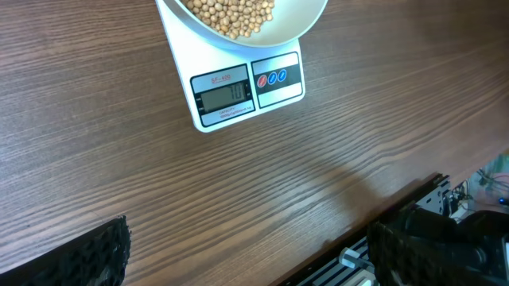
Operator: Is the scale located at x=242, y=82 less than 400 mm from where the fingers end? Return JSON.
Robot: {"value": true}
